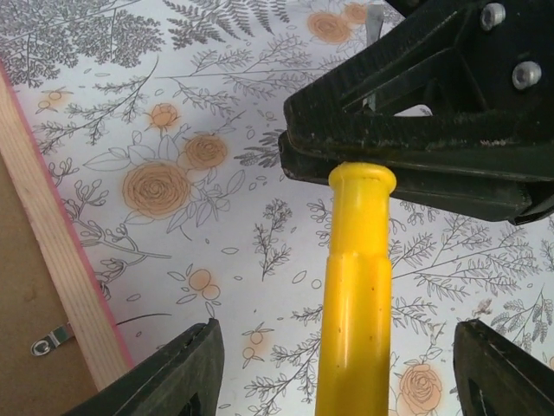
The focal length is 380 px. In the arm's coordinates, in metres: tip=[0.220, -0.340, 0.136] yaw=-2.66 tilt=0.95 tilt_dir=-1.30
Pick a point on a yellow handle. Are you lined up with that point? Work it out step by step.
Yellow handle: at (355, 322)
Where the gripper would land, going straight down: (337, 342)
Gap right in the picture ≈ 0.001 m
Gap up in the picture ≈ 0.003 m
Picture right, in the arm's axes = (cos(yaw), sin(yaw)) = (cos(-2.66), sin(-2.66)) = (-0.886, -0.463)
Picture up, in the arm's axes = (-sin(yaw), cos(yaw)) = (0.463, -0.886)
Move = gap right × picture right + gap up × picture up = 0.001 × (-0.886, -0.463) + 0.003 × (0.463, -0.886) = (0.001, -0.003) m
Goal = tip + move = (0.220, -0.340) + (0.001, -0.003) = (0.221, -0.343) m
Distance to move = √(0.001² + (-0.003)²) = 0.003 m
Lined up (within 0.02 m)? 0.003 < 0.02, so yes
